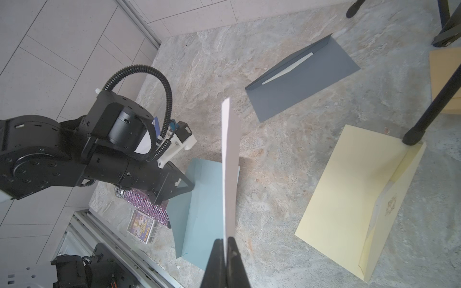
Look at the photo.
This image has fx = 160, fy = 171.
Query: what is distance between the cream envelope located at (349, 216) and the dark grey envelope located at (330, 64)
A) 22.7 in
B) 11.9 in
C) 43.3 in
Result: B
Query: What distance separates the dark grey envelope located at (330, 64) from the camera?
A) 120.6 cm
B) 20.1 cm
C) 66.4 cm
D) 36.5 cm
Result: D
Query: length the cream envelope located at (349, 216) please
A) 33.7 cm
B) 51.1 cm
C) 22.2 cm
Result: C
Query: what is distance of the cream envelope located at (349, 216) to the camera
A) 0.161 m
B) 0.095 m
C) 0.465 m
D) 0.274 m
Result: D
